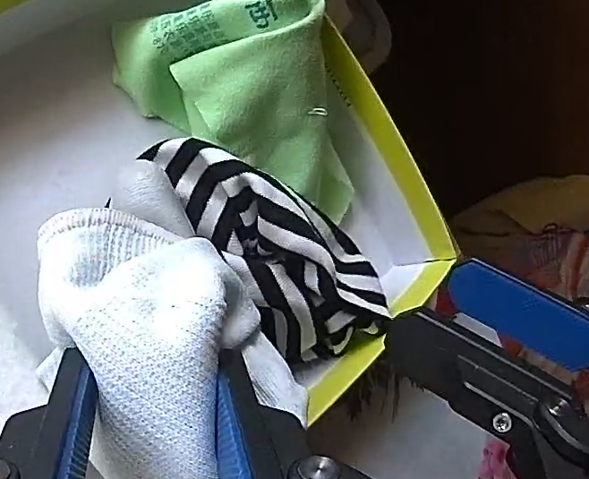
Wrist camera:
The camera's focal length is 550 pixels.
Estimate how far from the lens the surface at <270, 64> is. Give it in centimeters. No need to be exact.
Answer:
16
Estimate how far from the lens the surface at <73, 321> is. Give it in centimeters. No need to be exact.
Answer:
11
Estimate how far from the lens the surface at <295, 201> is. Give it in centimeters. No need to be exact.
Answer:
17
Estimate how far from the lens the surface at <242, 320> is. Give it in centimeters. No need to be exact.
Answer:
12
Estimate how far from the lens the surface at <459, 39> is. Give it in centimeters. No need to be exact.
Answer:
85
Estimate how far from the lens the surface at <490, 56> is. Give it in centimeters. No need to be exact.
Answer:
84
